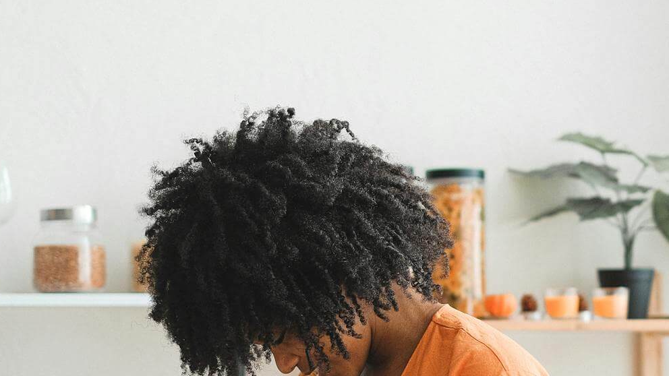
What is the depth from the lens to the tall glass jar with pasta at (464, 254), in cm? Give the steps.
Edge pixels: (455, 168), (457, 309)
Physical span parallel to the image plane ≈ 28.1 cm
Apparent span = √((457 − 455)² + (309 − 168)²) = 141 px
Focal length ≈ 1220 px
Distance from the camera = focal length × physical span ÷ apparent span = 1220 × 28.1 ÷ 141 = 243.1 cm
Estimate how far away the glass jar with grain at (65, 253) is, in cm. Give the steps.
Edge pixels: (69, 206), (69, 292)
Physical span parallel to the image plane ≈ 16.3 cm
Apparent span = 292 − 206 = 86 px
Distance from the camera = focal length × physical span ÷ apparent span = 1220 × 16.3 ÷ 86 = 231.2 cm
